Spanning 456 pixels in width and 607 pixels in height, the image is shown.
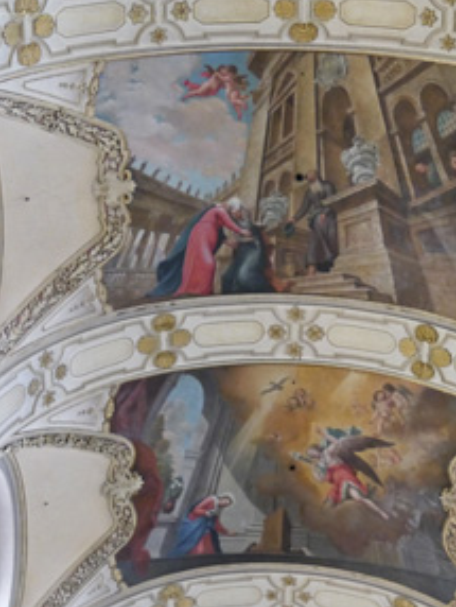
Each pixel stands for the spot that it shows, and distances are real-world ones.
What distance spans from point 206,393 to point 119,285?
2332 millimetres

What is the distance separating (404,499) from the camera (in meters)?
18.5

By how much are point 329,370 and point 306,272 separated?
155cm

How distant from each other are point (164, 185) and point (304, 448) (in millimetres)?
4688

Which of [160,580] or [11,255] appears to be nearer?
[11,255]

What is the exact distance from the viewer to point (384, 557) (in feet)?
63.4

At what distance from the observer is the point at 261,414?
60.2 ft

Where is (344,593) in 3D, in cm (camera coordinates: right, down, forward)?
(169, 420, 1991)

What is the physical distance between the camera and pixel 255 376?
18.0 m

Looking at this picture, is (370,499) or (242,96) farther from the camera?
(370,499)

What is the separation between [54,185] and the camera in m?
15.4

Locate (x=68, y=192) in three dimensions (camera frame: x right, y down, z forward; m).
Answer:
(-1.79, -1.26, 15.53)

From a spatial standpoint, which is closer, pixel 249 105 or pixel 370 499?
pixel 249 105

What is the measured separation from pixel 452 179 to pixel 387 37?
76.0 inches

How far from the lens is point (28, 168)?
1524 cm

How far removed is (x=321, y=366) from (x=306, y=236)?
1.99m

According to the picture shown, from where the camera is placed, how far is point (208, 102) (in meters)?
15.3

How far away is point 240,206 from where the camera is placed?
16258 mm

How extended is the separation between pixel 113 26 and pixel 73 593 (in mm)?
8023

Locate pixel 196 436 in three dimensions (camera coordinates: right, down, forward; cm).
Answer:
(-42, 177, 1841)

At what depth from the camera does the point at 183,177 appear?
15.9 m
